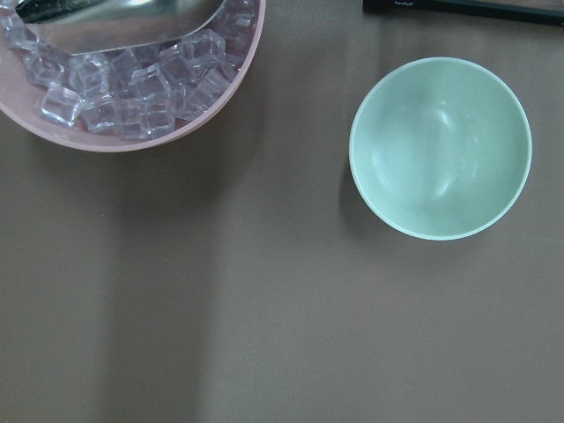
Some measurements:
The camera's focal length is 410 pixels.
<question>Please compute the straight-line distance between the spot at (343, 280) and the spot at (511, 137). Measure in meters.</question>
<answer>~0.176 m</answer>
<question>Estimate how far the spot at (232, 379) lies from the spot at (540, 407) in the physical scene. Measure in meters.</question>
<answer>It's about 0.276 m.</answer>
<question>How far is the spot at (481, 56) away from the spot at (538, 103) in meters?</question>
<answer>Best guess: 0.065 m.</answer>
